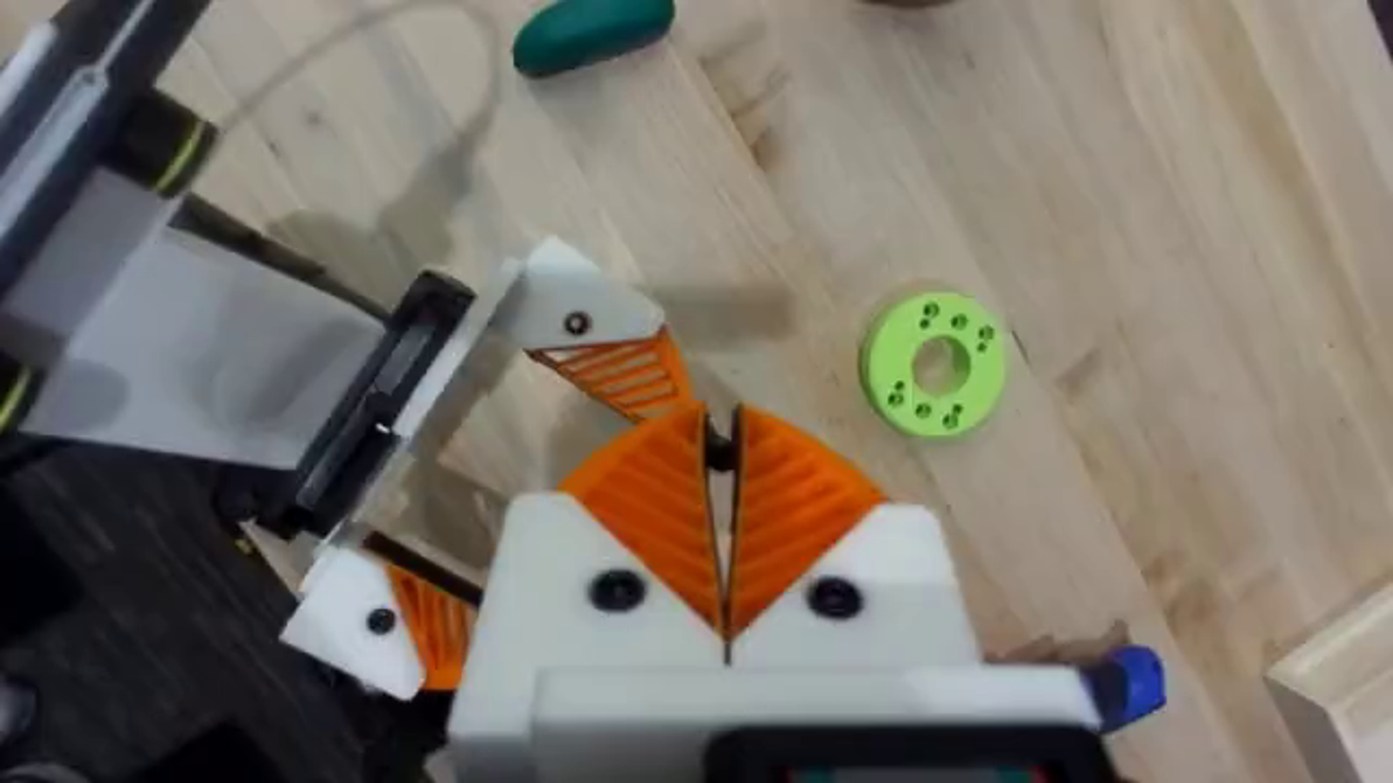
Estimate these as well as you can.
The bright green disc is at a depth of 47 centimetres.
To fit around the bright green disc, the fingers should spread 9 centimetres.
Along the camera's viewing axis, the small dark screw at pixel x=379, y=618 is 29 centimetres out.
